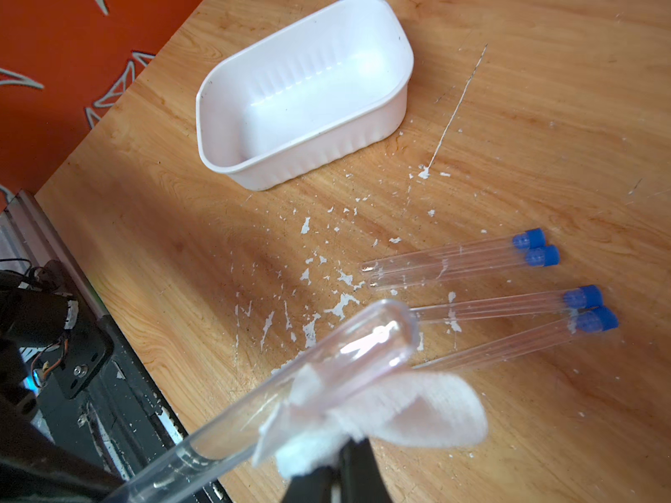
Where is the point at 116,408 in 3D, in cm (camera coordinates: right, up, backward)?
(-24.7, -16.5, -32.2)

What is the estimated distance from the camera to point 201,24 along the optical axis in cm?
52.3

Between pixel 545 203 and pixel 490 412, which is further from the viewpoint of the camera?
pixel 545 203

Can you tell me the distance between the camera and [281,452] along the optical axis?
7.2 centimetres

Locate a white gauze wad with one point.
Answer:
(422, 418)

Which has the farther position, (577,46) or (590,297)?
(577,46)

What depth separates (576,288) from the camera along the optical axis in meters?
0.230

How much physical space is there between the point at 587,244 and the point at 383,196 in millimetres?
184

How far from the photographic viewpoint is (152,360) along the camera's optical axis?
1.068 ft

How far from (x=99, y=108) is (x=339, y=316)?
62.9cm

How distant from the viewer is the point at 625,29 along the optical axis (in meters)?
0.287

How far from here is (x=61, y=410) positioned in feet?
1.109

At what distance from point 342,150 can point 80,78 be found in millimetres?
547

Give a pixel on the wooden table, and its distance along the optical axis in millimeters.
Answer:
(553, 109), 283 millimeters

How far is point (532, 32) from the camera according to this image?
1.040 ft

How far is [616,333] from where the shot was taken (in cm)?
21.7

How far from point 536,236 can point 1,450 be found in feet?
1.098

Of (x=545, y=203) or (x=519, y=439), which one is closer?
(x=519, y=439)

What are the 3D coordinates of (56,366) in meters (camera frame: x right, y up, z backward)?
(-0.348, -0.133, -0.355)

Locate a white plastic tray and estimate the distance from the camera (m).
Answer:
[313, 148], 0.297 m
